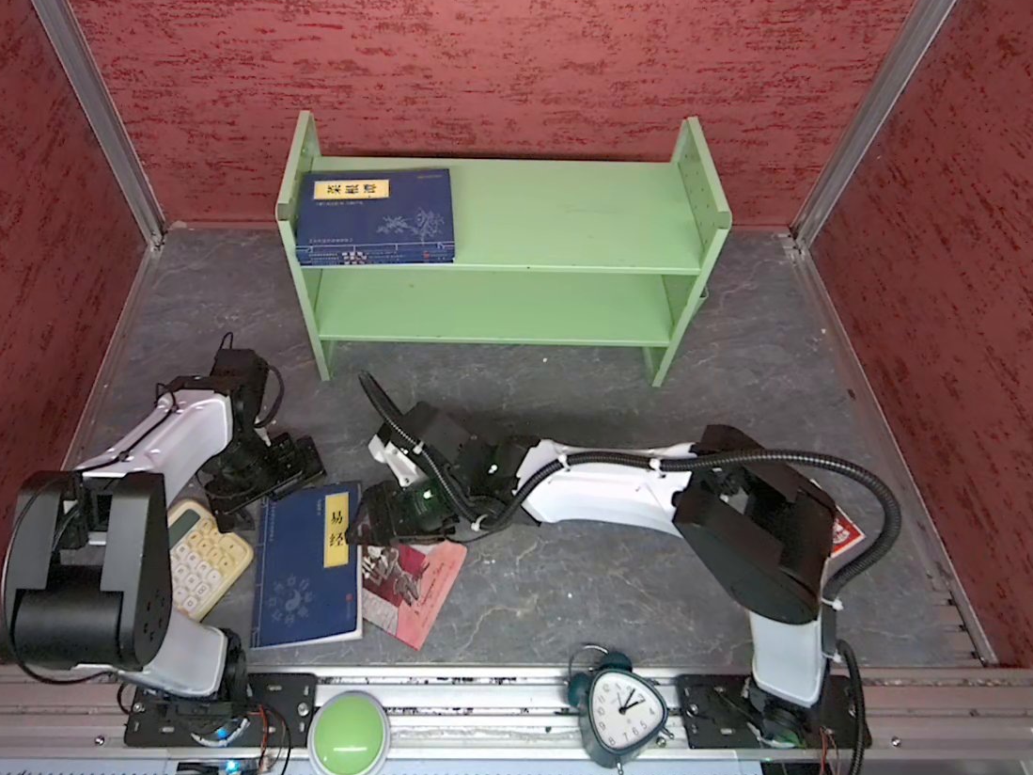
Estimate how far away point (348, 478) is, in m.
0.927
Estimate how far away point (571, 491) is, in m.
0.592
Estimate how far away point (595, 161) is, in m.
1.135
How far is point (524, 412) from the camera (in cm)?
99.8
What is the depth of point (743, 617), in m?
0.827
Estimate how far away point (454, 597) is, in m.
0.836
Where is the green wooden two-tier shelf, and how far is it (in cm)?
(618, 249), 81.3 cm
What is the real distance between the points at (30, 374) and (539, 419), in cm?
70.3
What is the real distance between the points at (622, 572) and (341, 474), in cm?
39.0
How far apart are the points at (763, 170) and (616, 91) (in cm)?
32.9
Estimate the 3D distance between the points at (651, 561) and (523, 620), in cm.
18.2
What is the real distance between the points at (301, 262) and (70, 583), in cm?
42.7
